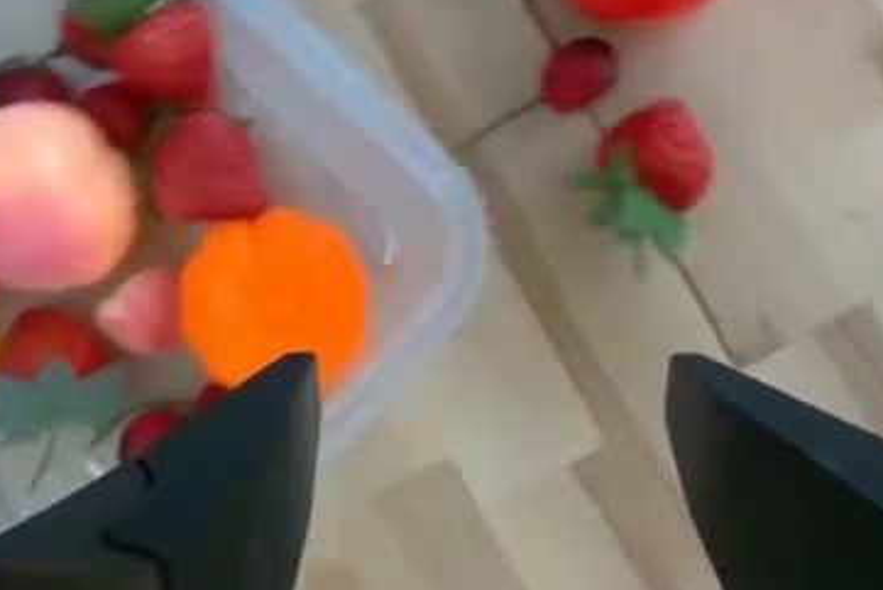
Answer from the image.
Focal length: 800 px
I need to center on the strawberry at x=206, y=172. Shift left or right?
Answer: Left
how far forward along the gripper's axis is the strawberry at x=206, y=172 relative to the finger tips
Answer: 11.7 centimetres
